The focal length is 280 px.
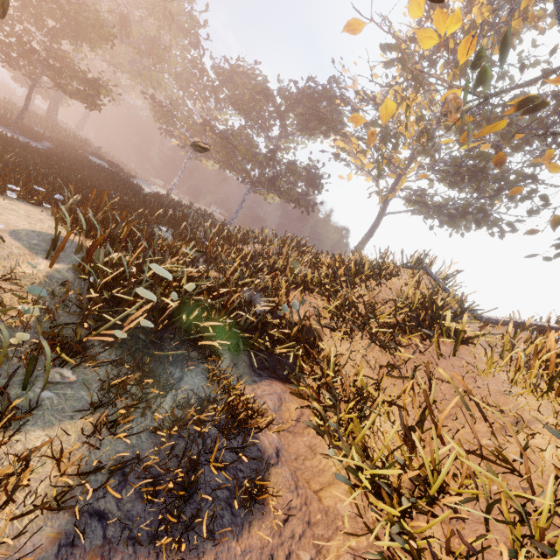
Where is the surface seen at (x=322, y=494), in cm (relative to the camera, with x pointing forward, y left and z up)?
(473, -72, -363)

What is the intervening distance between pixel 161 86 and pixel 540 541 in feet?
138

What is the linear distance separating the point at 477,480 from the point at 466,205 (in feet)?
92.7

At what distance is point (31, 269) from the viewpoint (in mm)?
5215

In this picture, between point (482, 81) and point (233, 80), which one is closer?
point (482, 81)

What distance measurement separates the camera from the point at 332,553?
395 cm

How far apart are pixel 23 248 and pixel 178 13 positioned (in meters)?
34.6

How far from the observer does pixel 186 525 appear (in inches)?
136

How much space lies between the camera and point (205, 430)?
4.18m

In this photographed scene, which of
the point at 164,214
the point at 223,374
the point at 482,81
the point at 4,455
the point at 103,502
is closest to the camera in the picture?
the point at 4,455

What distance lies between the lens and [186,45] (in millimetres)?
31641

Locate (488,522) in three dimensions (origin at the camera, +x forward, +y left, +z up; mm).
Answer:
(3590, -2676, -3113)

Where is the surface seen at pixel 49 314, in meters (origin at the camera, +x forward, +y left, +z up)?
(4.63, 3.81, -0.57)

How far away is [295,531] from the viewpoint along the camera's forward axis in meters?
4.04

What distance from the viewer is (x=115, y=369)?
4.79 m

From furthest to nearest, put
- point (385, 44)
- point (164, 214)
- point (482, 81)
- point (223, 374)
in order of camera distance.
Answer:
point (385, 44), point (164, 214), point (482, 81), point (223, 374)

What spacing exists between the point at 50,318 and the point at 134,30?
123 feet

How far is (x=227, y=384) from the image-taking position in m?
5.66

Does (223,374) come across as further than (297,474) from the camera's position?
Yes

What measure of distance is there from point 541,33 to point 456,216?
52.4ft

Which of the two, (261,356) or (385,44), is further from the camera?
(385,44)

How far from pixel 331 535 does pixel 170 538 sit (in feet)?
7.95

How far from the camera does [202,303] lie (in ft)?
22.6
